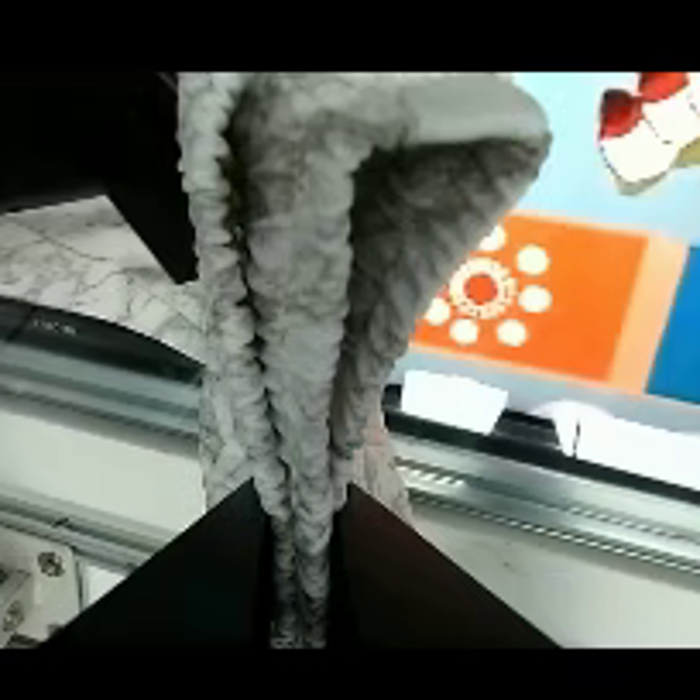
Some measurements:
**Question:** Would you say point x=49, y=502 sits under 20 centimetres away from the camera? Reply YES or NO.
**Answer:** NO.

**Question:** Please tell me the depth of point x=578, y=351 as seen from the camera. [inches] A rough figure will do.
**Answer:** ~15 inches.

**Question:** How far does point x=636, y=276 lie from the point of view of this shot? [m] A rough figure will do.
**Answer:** ~0.35 metres.

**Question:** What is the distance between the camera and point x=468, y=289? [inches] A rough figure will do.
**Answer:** ~15 inches.

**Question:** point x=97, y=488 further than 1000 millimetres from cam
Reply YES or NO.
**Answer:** NO.

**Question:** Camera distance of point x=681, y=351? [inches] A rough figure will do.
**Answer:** ~14 inches.

